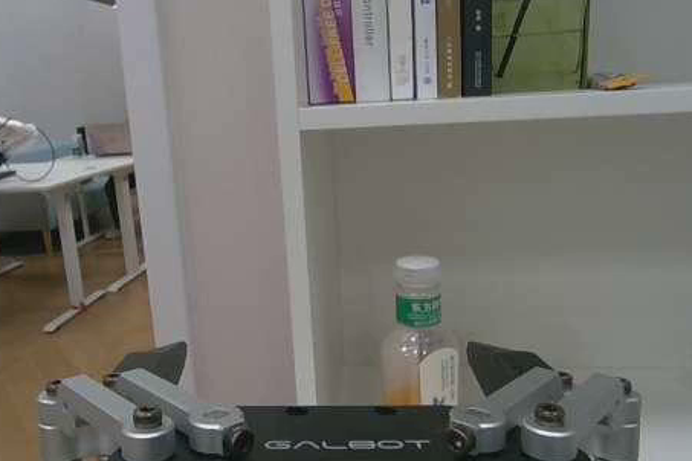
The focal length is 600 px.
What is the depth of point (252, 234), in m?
0.791
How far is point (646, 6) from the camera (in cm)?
65.0
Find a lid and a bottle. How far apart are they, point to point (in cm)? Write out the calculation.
Lid: pixel (414, 272), depth ≈ 53.0 cm
Bottle: pixel (419, 348), depth ≈ 53.5 cm
Difference in the image plane ≈ 6.9 cm
Depth difference = 53.5 - 53.0 = 0.5 cm
Distance = sqrt(difference in the image plane^2 + depth difference^2) = sqrt(6.9^2 + 0.5^2) = 6.9 cm
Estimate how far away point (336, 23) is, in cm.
53.4
